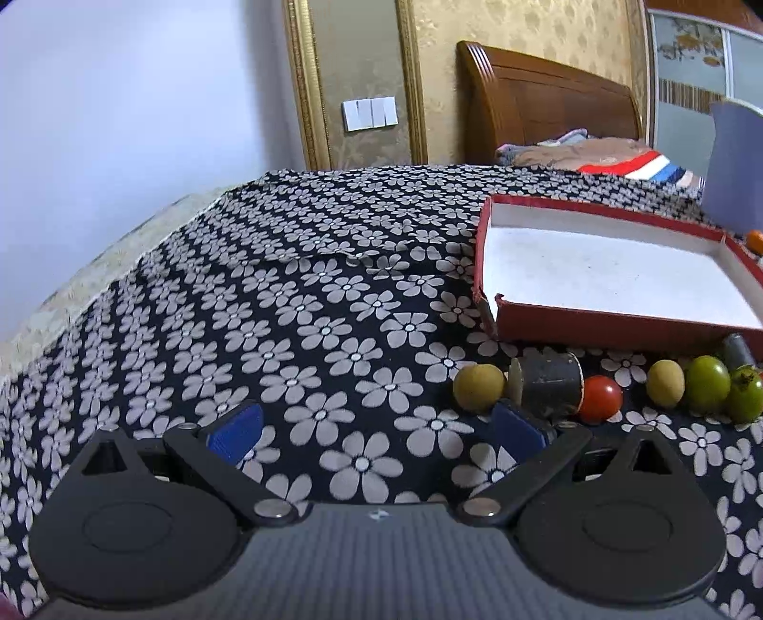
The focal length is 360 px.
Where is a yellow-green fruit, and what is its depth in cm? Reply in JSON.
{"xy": [478, 386], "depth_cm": 17.4}
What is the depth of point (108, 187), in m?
0.66
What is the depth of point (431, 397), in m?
0.19
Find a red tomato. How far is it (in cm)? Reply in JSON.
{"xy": [602, 395], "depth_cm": 16.0}
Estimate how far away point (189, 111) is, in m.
0.72
